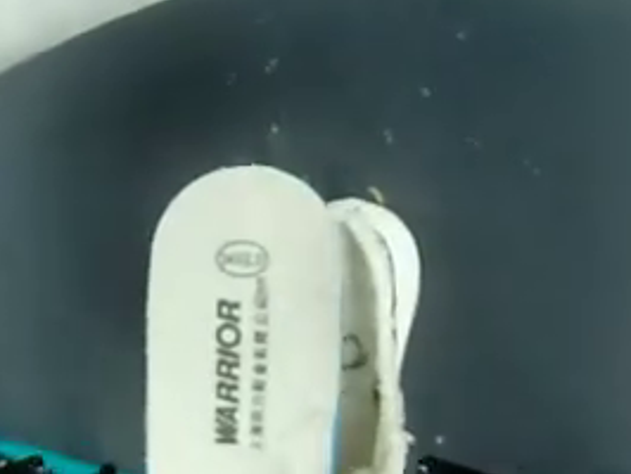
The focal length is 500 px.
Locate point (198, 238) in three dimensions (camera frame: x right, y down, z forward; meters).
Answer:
(-0.038, 0.000, 0.162)

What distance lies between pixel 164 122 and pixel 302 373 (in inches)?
9.29

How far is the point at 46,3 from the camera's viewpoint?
3.895 ft

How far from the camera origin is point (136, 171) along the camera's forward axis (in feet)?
1.13

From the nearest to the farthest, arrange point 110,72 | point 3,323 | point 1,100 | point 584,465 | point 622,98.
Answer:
point 622,98 < point 584,465 < point 110,72 < point 1,100 < point 3,323

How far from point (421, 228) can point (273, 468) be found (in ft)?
0.58

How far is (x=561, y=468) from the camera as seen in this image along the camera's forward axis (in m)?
0.29

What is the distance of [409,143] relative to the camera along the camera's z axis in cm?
28.8

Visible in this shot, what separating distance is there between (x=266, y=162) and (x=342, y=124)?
0.06 metres

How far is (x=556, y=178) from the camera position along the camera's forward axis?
0.870 ft

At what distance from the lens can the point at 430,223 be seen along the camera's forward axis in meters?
0.29

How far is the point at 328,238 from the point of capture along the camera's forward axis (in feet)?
0.51

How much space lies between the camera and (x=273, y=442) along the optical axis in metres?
0.16

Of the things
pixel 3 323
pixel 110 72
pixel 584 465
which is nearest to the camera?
pixel 584 465

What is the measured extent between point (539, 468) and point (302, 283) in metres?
0.25

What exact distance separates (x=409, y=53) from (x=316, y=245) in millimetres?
172

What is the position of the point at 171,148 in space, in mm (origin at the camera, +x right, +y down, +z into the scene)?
(-97, -63, 333)

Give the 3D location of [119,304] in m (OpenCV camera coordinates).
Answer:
(-0.154, 0.052, 0.372)

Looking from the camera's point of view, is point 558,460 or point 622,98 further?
point 558,460

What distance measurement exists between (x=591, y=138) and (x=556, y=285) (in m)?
0.09

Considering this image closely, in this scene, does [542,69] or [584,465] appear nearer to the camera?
[542,69]

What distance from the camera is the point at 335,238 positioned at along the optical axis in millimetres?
156

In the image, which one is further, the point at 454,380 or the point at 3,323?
the point at 3,323
